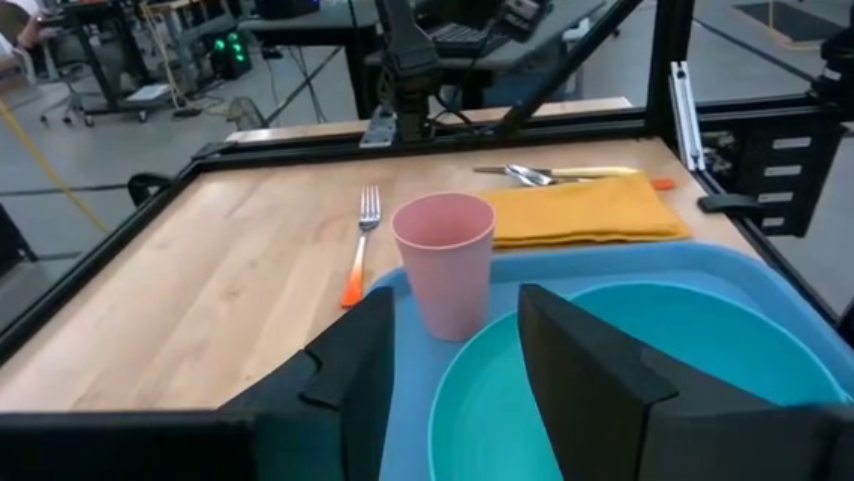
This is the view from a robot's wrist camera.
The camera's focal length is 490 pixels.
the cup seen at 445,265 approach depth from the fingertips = 23.3 cm.
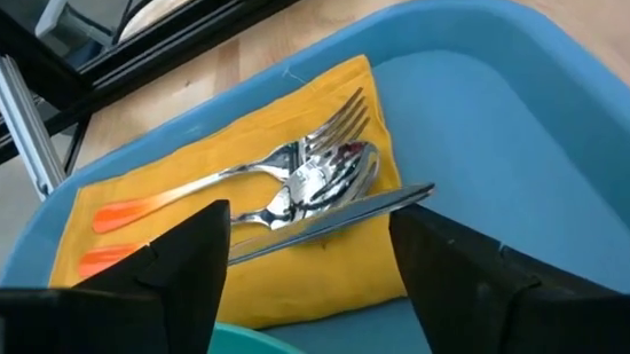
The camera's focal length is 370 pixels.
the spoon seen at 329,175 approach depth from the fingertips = 5.5 cm.
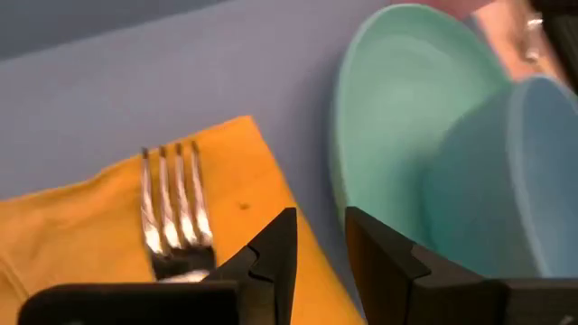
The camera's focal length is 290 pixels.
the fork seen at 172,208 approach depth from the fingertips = 1.3 cm.
